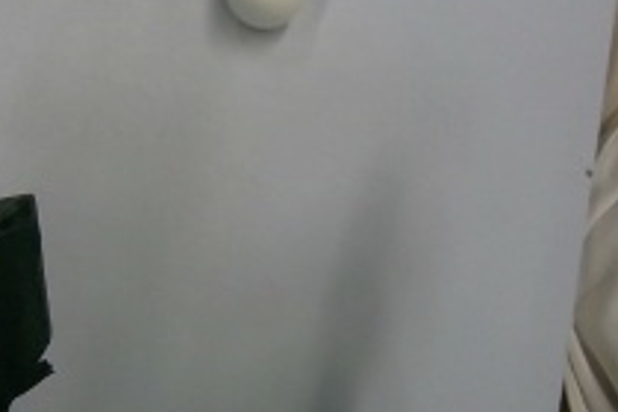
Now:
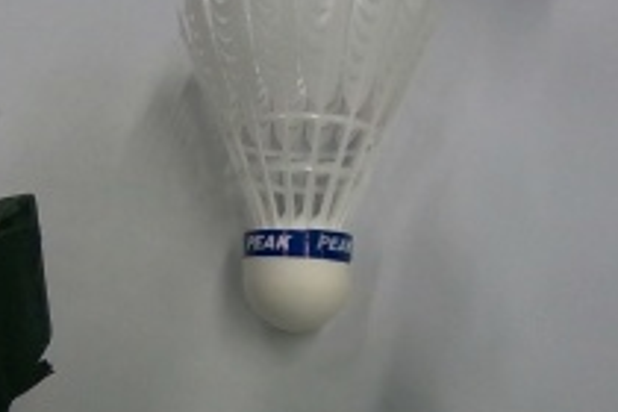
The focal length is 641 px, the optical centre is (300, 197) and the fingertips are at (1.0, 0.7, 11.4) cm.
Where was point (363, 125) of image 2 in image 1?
out of view
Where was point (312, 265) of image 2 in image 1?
out of view
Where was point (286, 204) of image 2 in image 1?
out of view
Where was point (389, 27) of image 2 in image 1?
out of view
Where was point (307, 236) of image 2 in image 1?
out of view
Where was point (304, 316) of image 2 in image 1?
[267, 8]
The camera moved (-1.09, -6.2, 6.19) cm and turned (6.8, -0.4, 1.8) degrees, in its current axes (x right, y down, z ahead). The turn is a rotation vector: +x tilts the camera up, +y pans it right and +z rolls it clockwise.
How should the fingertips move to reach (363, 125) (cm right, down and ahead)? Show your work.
Same point in image 1: out of view, so can't triangulate
Depth ≈ 14.6 cm
Right of the camera = (x − centre x) × depth / focal length = (363 − 300) × 14.6 / 641 = 1.4 cm
Down from the camera = (y − centre y) × depth / focal length = (125 − 197) × 14.6 / 641 = -1.6 cm
From the fingertips = (right, down, depth) − fingertips = (1.4, -1.6, 14.6) − (1.0, 0.7, 11.4) = (0.4, -2.3, 3.2) cm
Is that point where the fingertips would close? no
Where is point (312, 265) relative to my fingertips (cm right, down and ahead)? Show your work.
Same point in image 1: out of view, so can't triangulate
Depth ≈ 14.3 cm
Right of the camera = (x − centre x) × depth / focal length = (312 − 300) × 14.3 / 641 = 0.3 cm
Down from the camera = (y − centre y) × depth / focal length = (265 − 197) × 14.3 / 641 = 1.5 cm
From the fingertips = (right, down, depth) − fingertips = (0.3, 1.5, 14.3) − (1.0, 0.7, 11.4) = (-0.7, 0.8, 2.9) cm
Is that point where the fingertips would close? no
